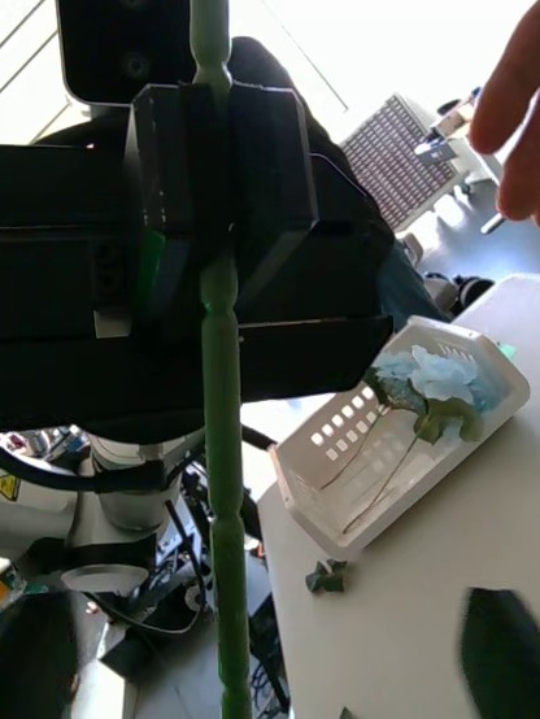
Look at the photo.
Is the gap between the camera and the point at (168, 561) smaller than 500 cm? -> Yes
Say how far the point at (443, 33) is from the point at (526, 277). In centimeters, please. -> Approx. 279 cm
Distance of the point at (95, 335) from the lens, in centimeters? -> Approx. 12 cm
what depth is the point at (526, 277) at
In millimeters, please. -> Approx. 993 mm
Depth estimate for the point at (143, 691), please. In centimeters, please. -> Approx. 231 cm
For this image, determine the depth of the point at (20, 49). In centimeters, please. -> Approx. 343 cm
